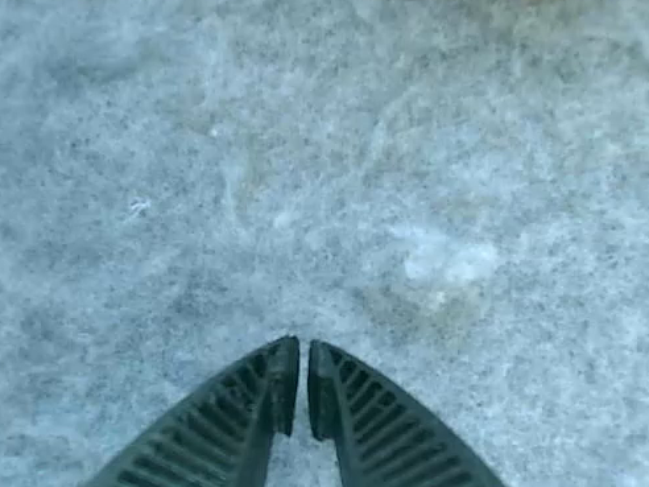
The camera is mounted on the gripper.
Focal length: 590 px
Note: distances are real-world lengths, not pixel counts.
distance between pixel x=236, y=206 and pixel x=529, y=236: 3 in.
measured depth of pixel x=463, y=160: 6 in.
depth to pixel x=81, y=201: 6 in.
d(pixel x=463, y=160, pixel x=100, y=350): 4 in.
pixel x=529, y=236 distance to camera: 5 in.
